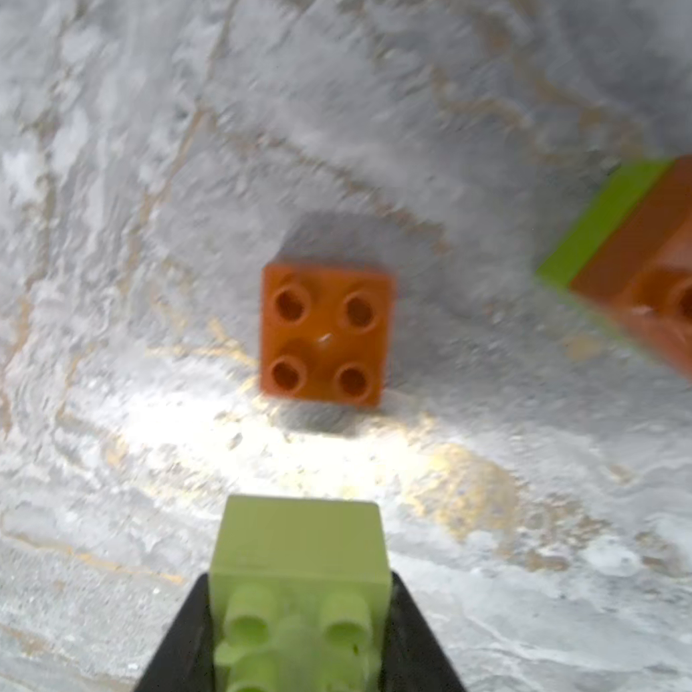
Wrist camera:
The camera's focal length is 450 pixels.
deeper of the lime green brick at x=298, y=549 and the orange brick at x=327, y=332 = orange brick
